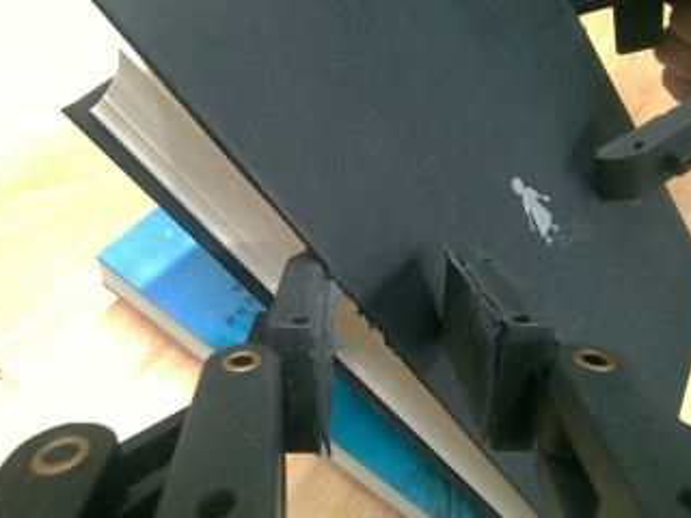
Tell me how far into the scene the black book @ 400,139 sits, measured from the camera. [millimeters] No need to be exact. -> 124 millimeters
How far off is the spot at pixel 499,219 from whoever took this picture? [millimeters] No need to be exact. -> 141 millimeters
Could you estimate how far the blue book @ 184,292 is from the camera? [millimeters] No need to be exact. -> 181 millimeters
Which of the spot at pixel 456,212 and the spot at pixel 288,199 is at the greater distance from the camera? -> the spot at pixel 456,212
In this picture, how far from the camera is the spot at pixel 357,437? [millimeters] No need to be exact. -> 175 millimeters
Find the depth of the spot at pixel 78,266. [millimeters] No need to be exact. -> 212 millimeters
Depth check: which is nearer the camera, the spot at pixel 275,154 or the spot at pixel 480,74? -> the spot at pixel 275,154
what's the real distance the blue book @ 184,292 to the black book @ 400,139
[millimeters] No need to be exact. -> 106 millimeters
